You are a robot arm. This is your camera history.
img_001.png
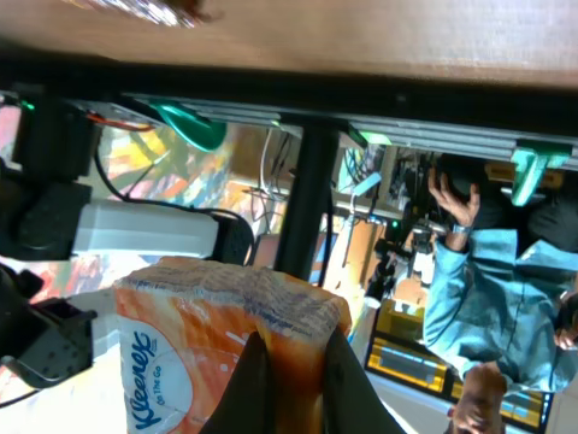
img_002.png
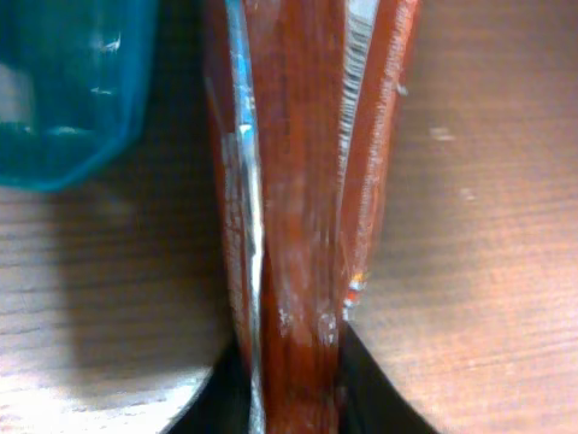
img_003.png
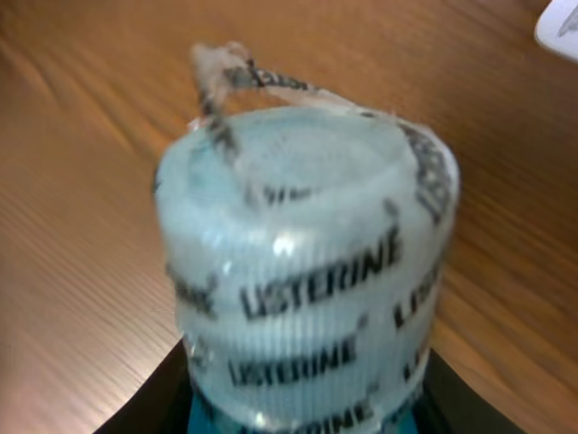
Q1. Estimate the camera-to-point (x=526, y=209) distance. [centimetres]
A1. 23.2

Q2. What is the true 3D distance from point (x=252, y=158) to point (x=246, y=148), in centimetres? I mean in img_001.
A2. 5.9

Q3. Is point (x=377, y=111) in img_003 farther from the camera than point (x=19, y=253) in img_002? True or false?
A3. True.

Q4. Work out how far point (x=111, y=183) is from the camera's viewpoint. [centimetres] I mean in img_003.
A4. 25.5

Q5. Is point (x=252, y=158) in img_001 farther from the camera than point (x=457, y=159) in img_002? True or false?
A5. True.

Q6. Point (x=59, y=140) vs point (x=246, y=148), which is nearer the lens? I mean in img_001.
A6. point (x=59, y=140)

